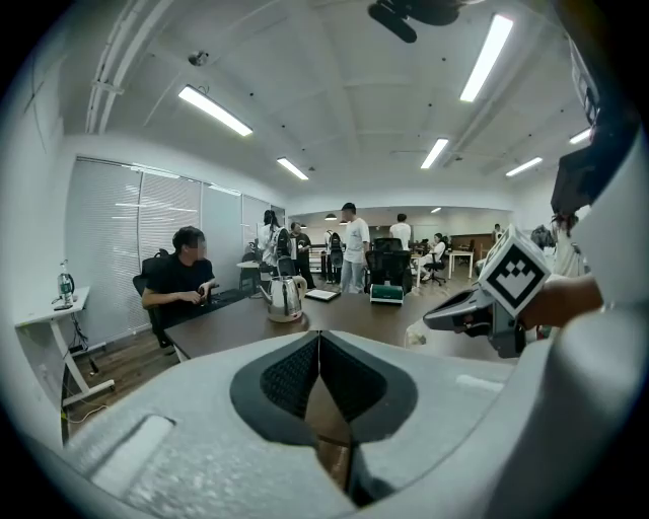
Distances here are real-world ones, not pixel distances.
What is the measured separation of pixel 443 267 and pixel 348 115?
4.225 m

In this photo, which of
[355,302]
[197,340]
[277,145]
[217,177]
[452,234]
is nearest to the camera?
[197,340]

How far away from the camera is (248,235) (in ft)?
12.066

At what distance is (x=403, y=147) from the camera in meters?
3.451

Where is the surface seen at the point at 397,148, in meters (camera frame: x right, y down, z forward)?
(2.155, -3.080, 3.546)

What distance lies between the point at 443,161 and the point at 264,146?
4987mm

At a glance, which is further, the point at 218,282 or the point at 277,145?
the point at 277,145

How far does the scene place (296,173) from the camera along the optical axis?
140.39 inches

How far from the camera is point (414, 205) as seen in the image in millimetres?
4236

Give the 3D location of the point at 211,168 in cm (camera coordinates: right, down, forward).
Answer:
(-226.9, -183.3, 251.9)

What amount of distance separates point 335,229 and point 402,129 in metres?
3.698

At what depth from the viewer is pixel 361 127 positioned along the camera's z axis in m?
2.933

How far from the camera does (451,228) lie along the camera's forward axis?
177.05 inches

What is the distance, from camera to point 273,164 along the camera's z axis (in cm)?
408.7

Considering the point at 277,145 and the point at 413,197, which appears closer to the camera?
the point at 277,145

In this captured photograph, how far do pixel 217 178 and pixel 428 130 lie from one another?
16.233 ft

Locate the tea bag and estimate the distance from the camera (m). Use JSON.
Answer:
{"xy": [415, 336], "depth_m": 0.228}

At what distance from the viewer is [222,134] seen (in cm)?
240.0
